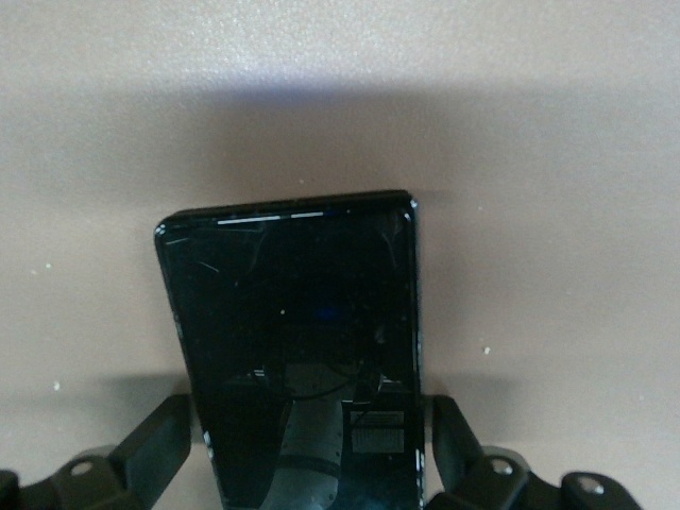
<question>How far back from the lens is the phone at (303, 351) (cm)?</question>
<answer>12.0 centimetres</answer>
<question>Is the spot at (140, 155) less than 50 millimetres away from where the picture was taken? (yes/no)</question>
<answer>no</answer>
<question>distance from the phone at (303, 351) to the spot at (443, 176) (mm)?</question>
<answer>64 millimetres</answer>
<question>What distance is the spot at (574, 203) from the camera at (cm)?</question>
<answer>11.7 centimetres</answer>
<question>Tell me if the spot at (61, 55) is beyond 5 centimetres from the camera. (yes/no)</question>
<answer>yes</answer>
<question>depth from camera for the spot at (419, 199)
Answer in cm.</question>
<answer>11.6 centimetres</answer>
